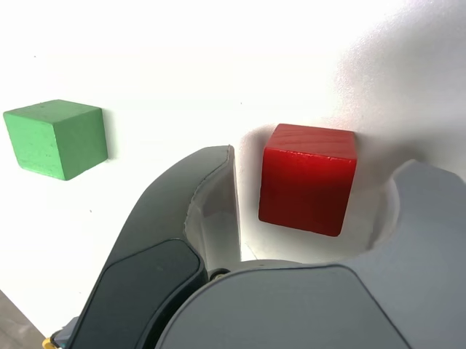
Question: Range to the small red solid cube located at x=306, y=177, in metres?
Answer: About 0.126 m

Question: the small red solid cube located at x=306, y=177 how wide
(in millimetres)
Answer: About 40 mm

